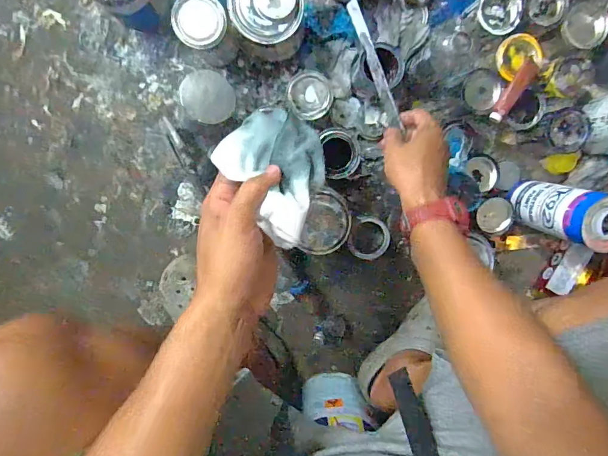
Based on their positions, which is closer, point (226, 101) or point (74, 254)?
point (226, 101)

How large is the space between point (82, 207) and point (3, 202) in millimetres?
131

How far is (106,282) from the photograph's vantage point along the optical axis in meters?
0.76

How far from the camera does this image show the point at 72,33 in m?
0.69

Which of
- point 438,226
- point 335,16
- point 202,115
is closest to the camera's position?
point 438,226

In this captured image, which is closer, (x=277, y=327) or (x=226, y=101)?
(x=226, y=101)

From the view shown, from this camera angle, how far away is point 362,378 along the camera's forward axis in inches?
28.79

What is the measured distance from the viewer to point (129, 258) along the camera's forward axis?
75.2cm

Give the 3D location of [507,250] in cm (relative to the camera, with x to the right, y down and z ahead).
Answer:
(40.0, 4.4, 75.6)

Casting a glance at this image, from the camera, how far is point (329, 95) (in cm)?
64.1

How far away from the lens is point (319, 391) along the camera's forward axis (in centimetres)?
73.6

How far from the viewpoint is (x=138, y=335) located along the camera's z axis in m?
0.39

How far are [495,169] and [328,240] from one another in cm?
30.4

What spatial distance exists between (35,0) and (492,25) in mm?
735

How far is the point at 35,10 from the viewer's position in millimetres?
686

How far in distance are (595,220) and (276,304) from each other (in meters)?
0.54

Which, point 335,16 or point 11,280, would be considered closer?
point 335,16

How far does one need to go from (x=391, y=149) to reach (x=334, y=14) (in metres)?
0.33

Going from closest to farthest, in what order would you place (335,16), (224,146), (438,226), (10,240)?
(224,146), (438,226), (335,16), (10,240)

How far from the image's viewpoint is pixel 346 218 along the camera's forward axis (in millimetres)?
615

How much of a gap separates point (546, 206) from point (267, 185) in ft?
1.66

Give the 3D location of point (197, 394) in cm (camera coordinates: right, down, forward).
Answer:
(-7.9, 12.5, 30.7)

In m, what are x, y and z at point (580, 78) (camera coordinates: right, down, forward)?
(0.459, -0.248, 0.635)
